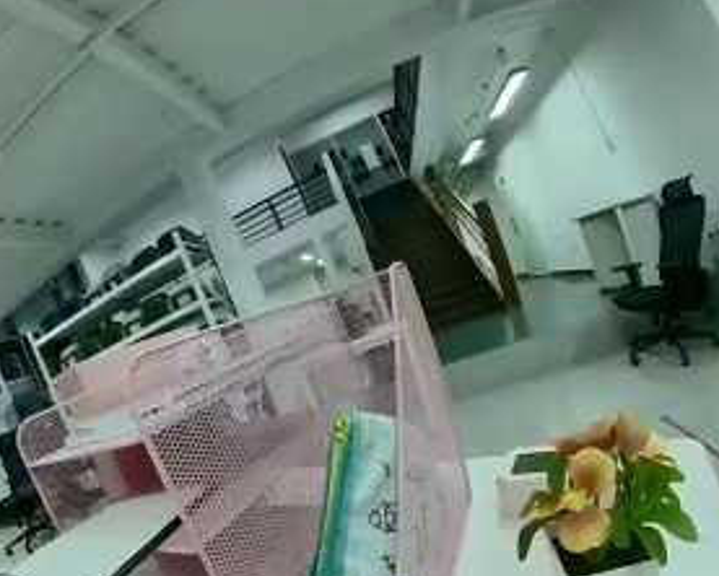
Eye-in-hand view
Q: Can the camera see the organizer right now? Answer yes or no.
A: yes
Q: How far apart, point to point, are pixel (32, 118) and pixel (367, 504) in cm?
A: About 293.3 cm apart.
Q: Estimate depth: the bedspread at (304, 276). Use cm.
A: No bedspread in view, so I can't say.
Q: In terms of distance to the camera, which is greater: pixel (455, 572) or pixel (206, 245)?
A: That would be pixel (206, 245).
